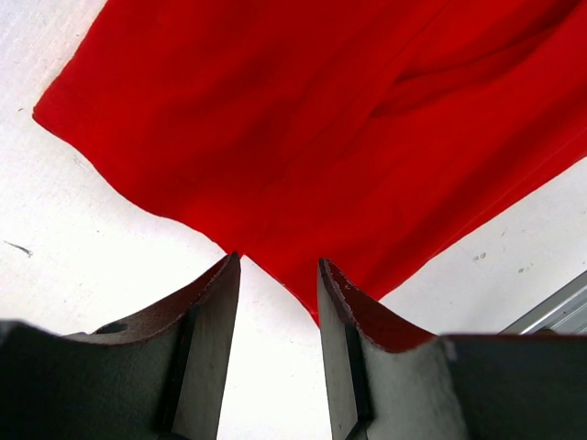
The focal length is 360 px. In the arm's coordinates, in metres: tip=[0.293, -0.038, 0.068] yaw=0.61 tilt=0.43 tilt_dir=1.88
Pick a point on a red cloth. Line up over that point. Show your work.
Red cloth: at (355, 133)
Going straight down, the gripper lands at: (268, 207)
Error right in the picture ≈ 0.045 m
Error up in the picture ≈ 0.040 m
Picture right, in the arm's axes = (cos(yaw), sin(yaw)) = (cos(0.61), sin(0.61)) = (0.820, 0.573)
Picture up, in the arm's axes = (-sin(yaw), cos(yaw)) = (-0.573, 0.820)
Move = error right · picture right + error up · picture up = 0.045 · (0.820, 0.573) + 0.040 · (-0.573, 0.820) = (0.014, 0.059) m
Goal = tip + move = (0.293, -0.038) + (0.014, 0.059) = (0.307, 0.021) m
Length of the move = √(0.014² + 0.059²) = 0.061 m
Lined up to begin with (within 0.02 m)? 0.061 ≥ 0.02, so no
